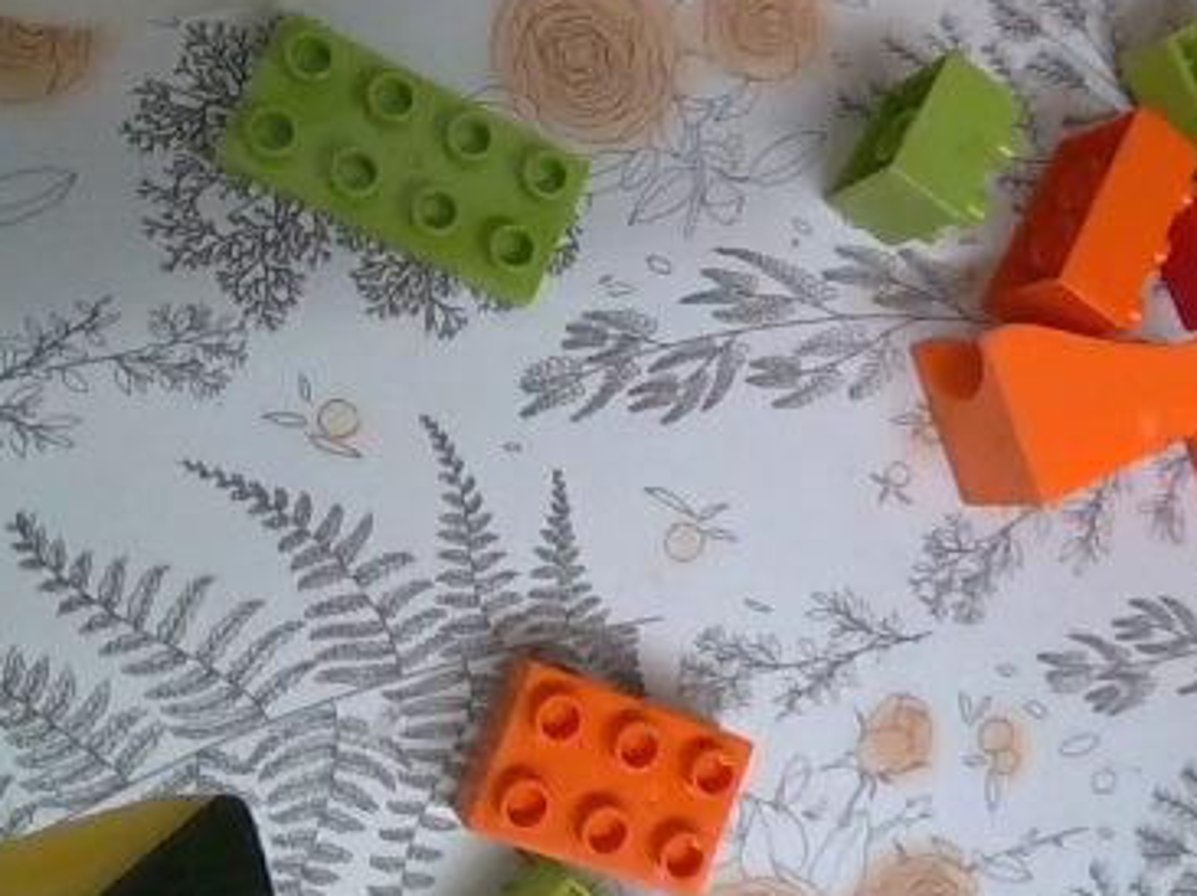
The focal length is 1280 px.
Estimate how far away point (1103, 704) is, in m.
0.302
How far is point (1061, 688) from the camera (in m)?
0.298
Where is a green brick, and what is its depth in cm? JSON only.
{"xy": [345, 135], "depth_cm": 23.9}
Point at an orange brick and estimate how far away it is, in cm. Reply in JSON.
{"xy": [593, 776], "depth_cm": 23.5}
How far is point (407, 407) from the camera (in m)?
0.247
